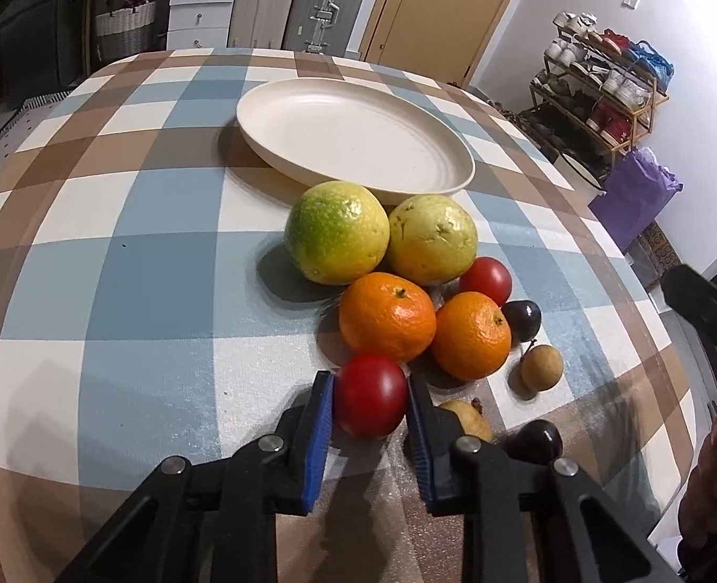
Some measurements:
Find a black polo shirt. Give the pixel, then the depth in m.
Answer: Black polo shirt not visible.
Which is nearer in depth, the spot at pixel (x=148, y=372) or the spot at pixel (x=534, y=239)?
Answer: spot at pixel (x=148, y=372)
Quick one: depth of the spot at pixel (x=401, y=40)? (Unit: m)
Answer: 1.932
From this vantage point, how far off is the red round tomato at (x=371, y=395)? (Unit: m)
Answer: 0.107
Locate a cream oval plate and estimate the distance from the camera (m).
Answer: (x=353, y=135), 0.260 metres
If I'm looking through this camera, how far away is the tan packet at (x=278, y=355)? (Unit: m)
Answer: Not in view.
